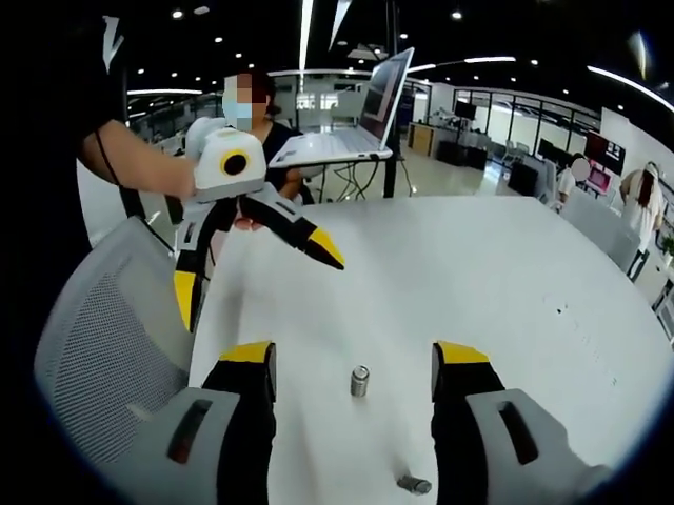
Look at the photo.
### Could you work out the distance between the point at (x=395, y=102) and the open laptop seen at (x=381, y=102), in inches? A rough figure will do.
4 inches

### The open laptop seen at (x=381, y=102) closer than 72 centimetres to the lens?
Yes

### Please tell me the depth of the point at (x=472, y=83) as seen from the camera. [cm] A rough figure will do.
372 centimetres

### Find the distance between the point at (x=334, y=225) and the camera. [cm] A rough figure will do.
49 centimetres

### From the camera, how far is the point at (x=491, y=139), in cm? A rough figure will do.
394 centimetres

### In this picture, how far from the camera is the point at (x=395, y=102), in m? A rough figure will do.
0.38 metres

